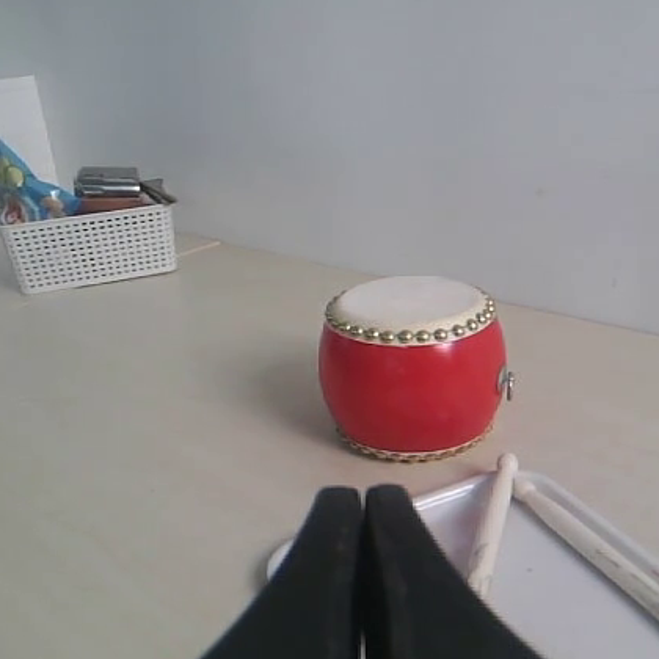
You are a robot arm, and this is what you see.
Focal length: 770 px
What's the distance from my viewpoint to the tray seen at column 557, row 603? Approx. 412 millimeters.
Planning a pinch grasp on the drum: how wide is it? Approx. 133 millimeters.
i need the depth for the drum Approx. 517 millimeters.
